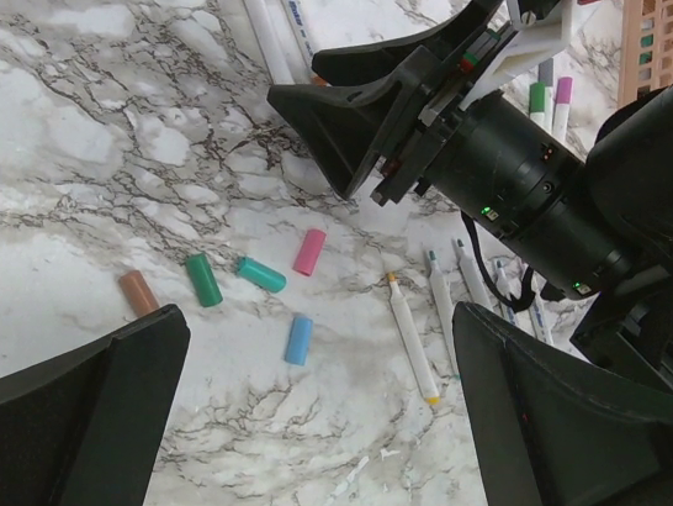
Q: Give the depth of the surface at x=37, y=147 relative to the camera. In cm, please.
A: Looks like 24.1 centimetres.
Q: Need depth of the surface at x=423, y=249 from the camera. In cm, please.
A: It's 38.5 centimetres away.
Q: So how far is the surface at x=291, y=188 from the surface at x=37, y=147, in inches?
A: Best guess: 5.7 inches.
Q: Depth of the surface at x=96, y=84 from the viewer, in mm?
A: The depth is 256 millimetres.
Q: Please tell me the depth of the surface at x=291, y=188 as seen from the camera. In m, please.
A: Estimated at 0.320 metres.
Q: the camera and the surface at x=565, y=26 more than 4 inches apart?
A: Yes
